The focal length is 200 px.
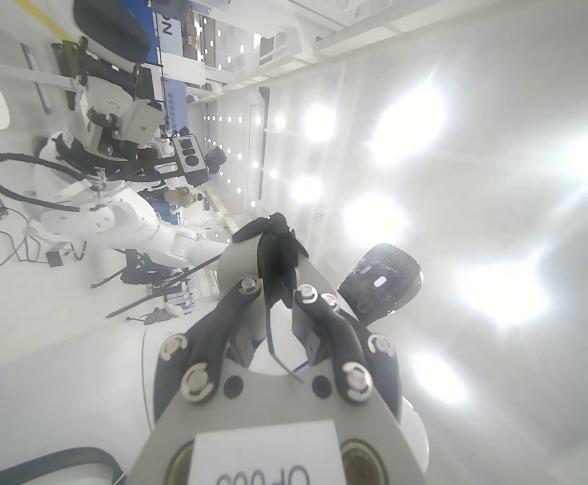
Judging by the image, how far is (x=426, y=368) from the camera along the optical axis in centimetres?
249.1

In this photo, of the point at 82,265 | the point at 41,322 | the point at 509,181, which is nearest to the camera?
the point at 41,322

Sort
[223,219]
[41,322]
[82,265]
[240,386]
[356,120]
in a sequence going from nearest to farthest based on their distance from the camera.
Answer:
[240,386] → [41,322] → [82,265] → [356,120] → [223,219]

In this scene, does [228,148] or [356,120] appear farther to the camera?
[228,148]

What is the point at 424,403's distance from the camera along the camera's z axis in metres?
2.509

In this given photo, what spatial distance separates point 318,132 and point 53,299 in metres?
3.868

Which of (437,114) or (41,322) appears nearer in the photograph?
(41,322)

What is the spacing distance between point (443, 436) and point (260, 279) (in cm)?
383.5

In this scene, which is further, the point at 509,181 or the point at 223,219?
the point at 223,219

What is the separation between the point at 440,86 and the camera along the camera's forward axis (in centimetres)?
203.4

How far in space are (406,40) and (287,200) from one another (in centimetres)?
345.7

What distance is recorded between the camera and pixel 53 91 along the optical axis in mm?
1863

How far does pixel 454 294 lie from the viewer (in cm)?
220.0

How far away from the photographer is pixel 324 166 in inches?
138.71

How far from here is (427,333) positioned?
2588 millimetres

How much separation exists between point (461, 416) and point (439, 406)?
204mm

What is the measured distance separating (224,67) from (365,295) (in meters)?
7.525

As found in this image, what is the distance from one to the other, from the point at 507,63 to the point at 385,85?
42.90 inches

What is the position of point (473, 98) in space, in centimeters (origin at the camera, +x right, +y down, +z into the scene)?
(175.3, -130.2, 187.7)

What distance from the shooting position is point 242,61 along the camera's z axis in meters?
5.154

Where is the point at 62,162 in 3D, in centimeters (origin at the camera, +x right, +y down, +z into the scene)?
(-26.8, -9.6, 24.9)

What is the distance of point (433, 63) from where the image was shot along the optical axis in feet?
6.780

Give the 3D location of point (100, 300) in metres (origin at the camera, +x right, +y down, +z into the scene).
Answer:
(-1.908, 0.626, 2.146)
